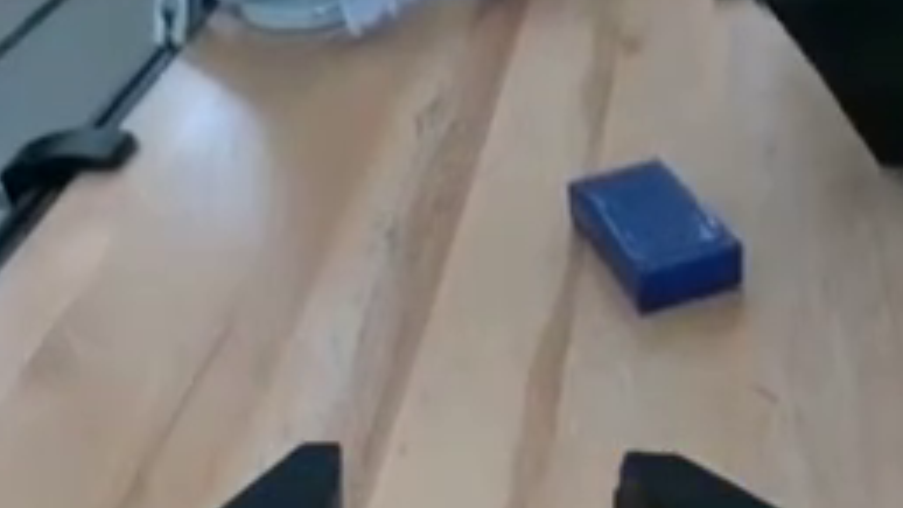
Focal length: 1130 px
Tell me how wide the blue block at x=659, y=236 is. (Unit: cm) Tell me briefly.
roughly 3.7 cm
please estimate depth for the blue block at x=659, y=236
(Unit: cm) Answer in a sentence.
I'd say 35.7 cm.
